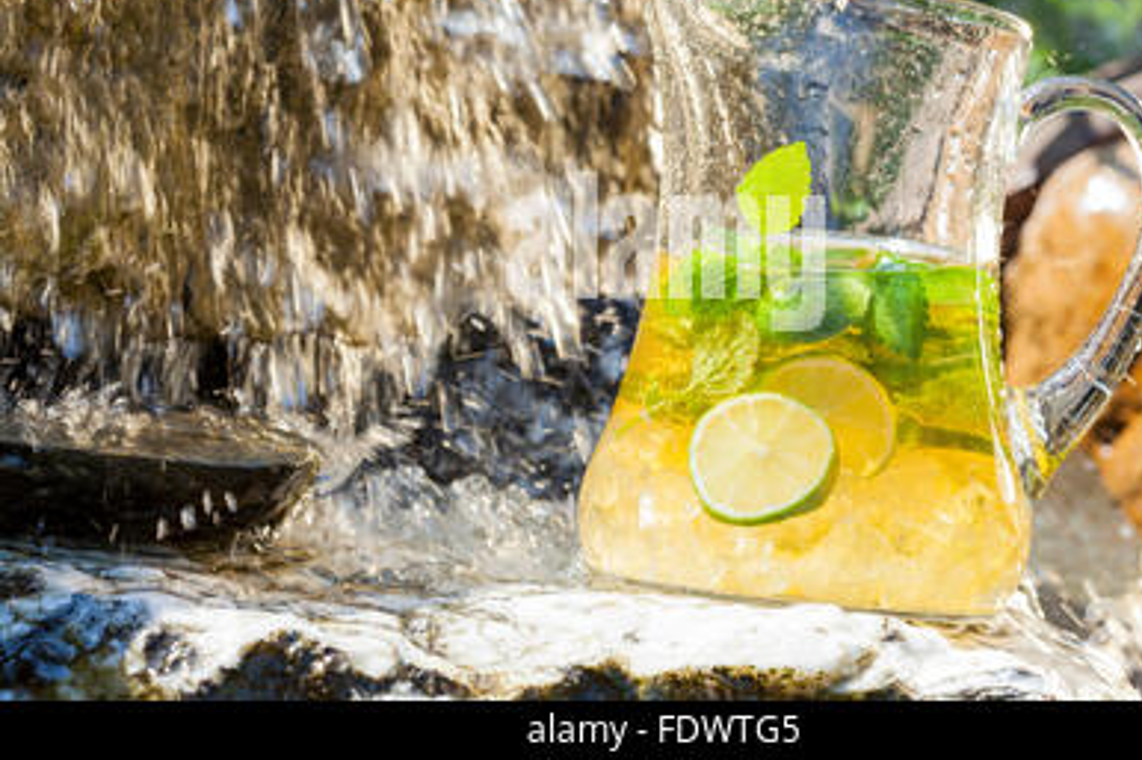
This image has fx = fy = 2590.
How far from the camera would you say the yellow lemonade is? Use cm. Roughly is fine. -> around 86 centimeters
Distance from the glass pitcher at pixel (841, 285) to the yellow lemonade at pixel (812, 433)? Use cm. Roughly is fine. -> around 5 centimeters
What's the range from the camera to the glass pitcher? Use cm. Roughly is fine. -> around 88 centimeters
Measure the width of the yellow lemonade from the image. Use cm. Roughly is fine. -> around 13 centimeters
